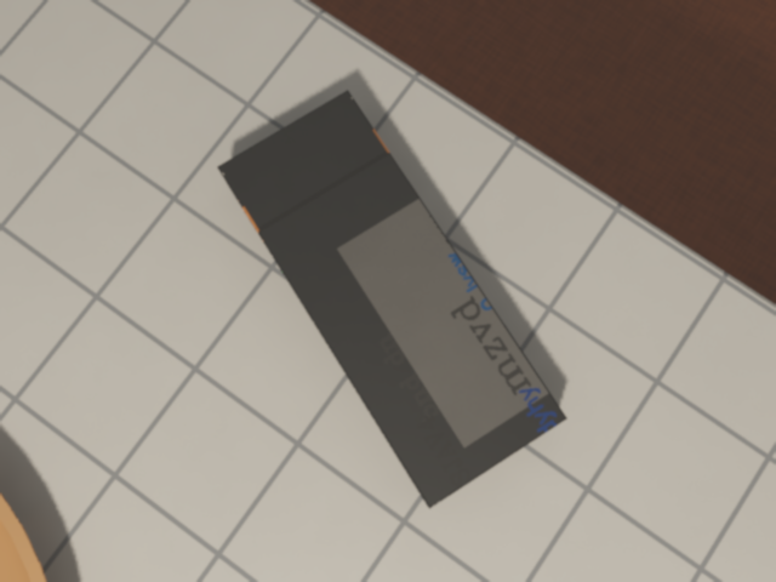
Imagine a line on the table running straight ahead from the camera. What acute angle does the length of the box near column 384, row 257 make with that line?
31°

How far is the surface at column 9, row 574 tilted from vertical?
63°

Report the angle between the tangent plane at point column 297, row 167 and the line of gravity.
90°

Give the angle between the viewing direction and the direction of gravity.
12°

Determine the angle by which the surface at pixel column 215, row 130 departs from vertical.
90°

